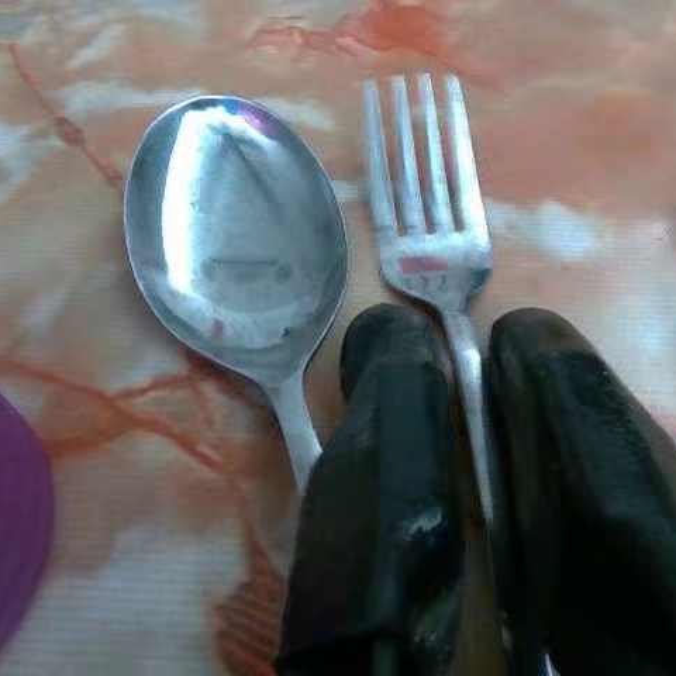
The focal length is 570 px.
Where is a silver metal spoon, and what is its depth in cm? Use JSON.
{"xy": [234, 227], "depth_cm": 11.5}
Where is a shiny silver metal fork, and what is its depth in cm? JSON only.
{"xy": [438, 259], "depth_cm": 11.4}
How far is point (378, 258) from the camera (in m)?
0.115
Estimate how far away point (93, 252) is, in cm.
11.7
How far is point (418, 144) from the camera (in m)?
0.133
